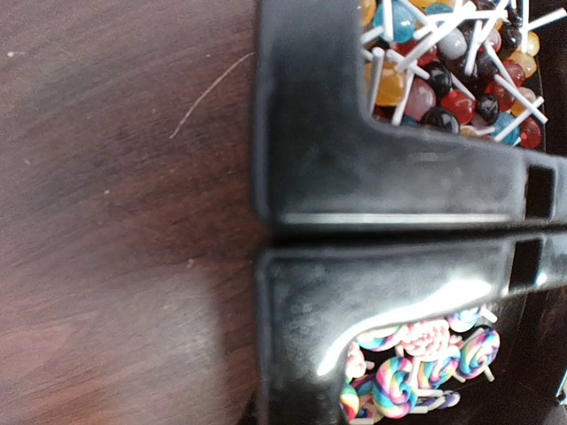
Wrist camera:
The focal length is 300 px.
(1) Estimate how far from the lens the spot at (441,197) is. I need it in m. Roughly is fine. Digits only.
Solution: 0.04
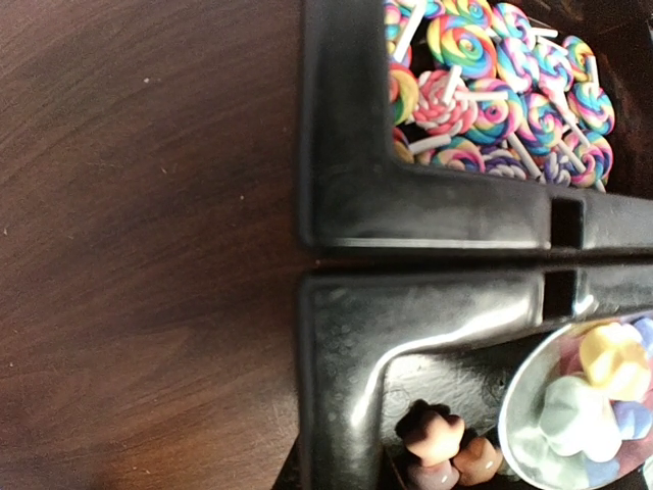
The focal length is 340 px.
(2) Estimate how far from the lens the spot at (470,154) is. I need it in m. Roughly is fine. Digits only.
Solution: 0.11
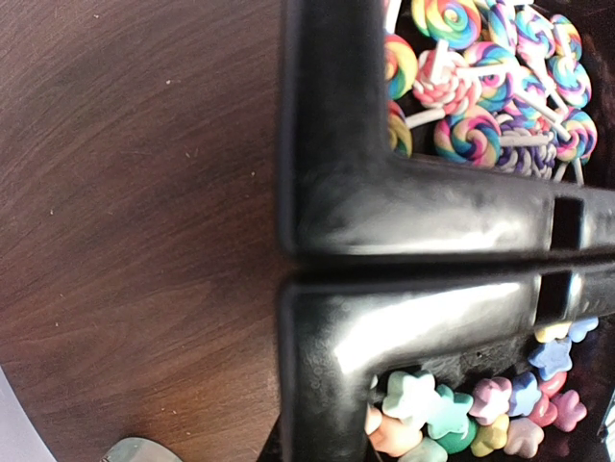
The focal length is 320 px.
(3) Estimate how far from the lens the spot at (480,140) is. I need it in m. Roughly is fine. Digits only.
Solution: 0.11
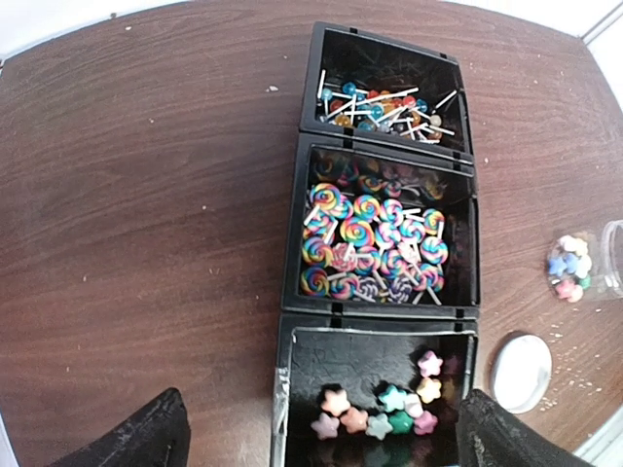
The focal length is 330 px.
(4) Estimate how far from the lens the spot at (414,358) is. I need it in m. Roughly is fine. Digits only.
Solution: 0.28
